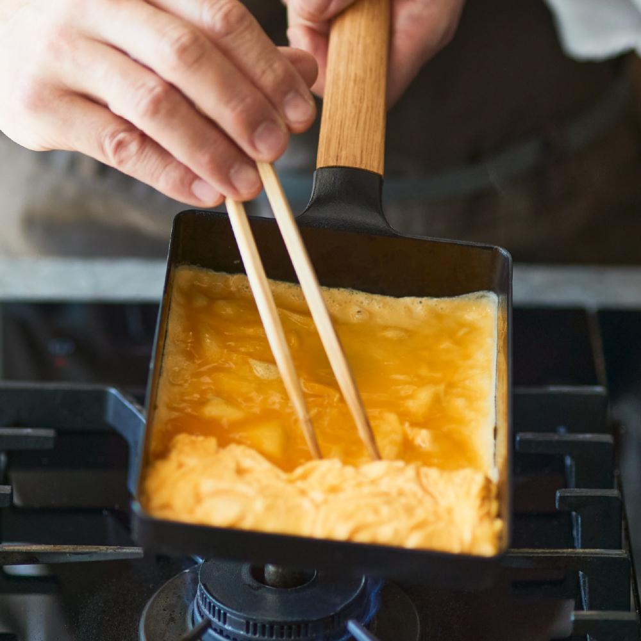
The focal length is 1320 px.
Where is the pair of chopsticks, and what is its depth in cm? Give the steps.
Location: (312, 303)
Edges: (258, 164), (372, 457)
Apparent span = sqrt((372 - 258)^2 + (457 - 164)^2) = 314 px
True span: about 13.0 cm
Depth = focal length * true span / apparent span = 1320 * 13.0 / 314 = 54.6 cm
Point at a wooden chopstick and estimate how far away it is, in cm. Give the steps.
Location: (318, 305)
Edges: (261, 162), (375, 457)
Apparent span = sqrt((375 - 261)^2 + (457 - 162)^2) = 316 px
True span: about 13.1 cm
Depth = focal length * true span / apparent span = 1320 * 13.1 / 316 = 54.7 cm
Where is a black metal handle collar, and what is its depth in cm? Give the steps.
Location: (347, 201)
Edges: (311, 193), (382, 210)
Apparent span = sqrt((382 - 311)^2 + (210 - 193)^2) = 73 px
True span: about 3.4 cm
Depth = focal length * true span / apparent span = 1320 * 3.4 / 73 = 61.5 cm
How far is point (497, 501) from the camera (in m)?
0.527
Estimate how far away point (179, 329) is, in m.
0.594
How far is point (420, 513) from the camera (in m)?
0.513
